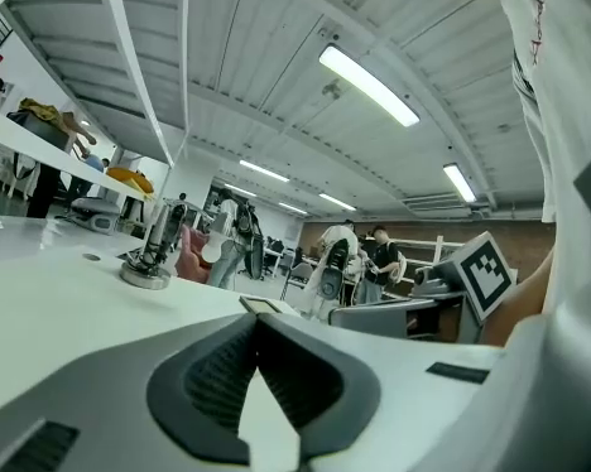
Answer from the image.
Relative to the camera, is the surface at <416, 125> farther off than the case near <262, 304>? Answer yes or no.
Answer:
yes
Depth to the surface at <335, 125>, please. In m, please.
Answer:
2.62 metres
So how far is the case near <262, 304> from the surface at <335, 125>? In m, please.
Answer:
2.84 metres
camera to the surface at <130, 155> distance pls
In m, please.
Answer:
1.38 metres
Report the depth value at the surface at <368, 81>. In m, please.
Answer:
1.36 metres
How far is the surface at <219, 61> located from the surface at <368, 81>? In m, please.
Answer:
1.77 metres
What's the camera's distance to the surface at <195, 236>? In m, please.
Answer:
2.22 metres
